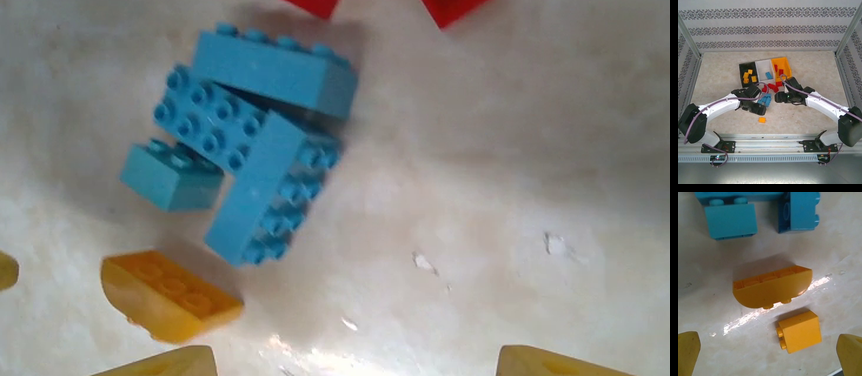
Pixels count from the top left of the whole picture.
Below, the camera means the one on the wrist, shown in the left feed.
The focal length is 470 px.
Question: How far to the side of the end effector does the orange lego at (172,293) lie?
Answer: Left: 8.3 centimeters

Question: How far forward is the orange lego at (172,293), measured from the fingertips along where the gripper points?
Answer: Around 10.2 centimeters

